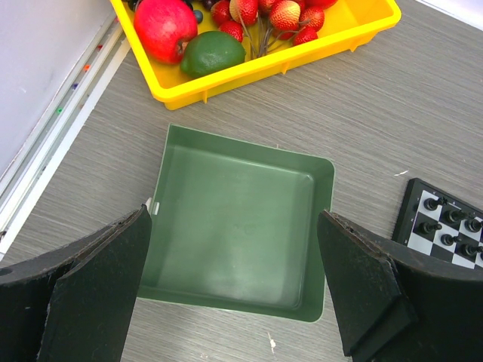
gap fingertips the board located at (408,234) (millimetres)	326
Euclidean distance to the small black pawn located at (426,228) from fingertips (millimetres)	341
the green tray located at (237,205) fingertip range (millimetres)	224
